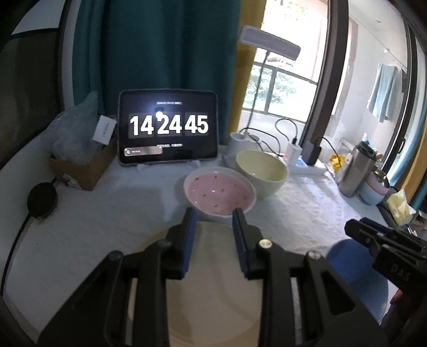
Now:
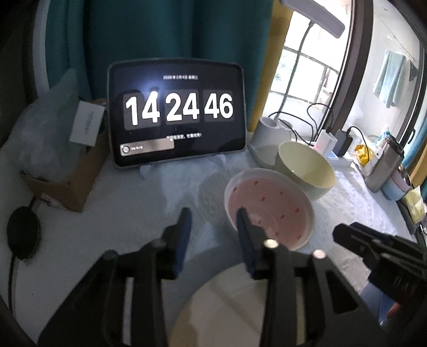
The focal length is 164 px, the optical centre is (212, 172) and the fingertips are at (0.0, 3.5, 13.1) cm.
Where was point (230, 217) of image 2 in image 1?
[190, 200]
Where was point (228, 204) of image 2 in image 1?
[188, 189]
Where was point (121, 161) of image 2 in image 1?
[124, 160]
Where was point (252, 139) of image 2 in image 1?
[225, 150]
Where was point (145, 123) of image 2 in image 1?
[142, 134]
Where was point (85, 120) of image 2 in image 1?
[103, 128]
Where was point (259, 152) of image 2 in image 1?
[229, 160]
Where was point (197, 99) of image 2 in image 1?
[181, 119]
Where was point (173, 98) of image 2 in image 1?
[163, 118]
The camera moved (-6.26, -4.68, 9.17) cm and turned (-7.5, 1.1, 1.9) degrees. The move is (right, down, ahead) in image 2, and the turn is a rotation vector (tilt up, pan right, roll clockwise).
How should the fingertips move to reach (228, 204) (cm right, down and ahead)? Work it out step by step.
Same point in image 1: (188, 189)
Lens distortion: small
With the camera's turn undone = (188, 189) rotated by (7.5, -1.1, -1.9) degrees = (185, 168)
Shift in x = 185 - 228 = -43 px
Pixels from centre = 185 - 212 = -27 px
Depth = (focal length * move right - pixels from centre * move ahead) / shift = (164 * (-6.26) - (-27) * 9.17) / (-43) = (-1026.64 - (-247.59)) / (-43) = -779.05 / (-43) = 18.1 cm
Right of the camera = (x - centre x) * depth / focal length = (228 - 212) * 18.1 / 164 = 1.8 cm
Down from the camera = (y - centre y) * depth / focal length = (204 - 172) * 18.1 / 164 = 3.5 cm
Offset = (right, down, depth) - fingertips = (1.8, 3.5, 18.1) - (0.0, 3.5, 13.1) = (1.8, 0.0, 5.0) cm
If I closed now, would that point be between the fingertips? no
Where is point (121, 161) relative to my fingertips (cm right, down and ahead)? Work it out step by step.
Same point in image 1: (124, 160)
Lens distortion: significant, but it mostly cancels in the depth
With the camera's turn undone = (124, 160) rotated by (7.5, -1.1, -1.9) degrees = (118, 141)
Shift in y = 141 - 161 = -20 px
Pixels from centre = 141 - 172 = -31 px
Depth = (focal length * move down - pixels from centre * move ahead) / shift = (164 * (-4.68) - (-31) * 9.17) / (-20) = (-767.52 - (-284.27)) / (-20) = -483.25 / (-20) = 24.2 cm
Right of the camera ~ -15.0 cm
Down from the camera ~ -1.7 cm
Offset = (right, down, depth) - fingertips = (-15.0, -1.7, 24.2) - (0.0, 3.5, 13.1) = (-15.0, -5.2, 11.1) cm
If I closed now, would that point be between the fingertips? no
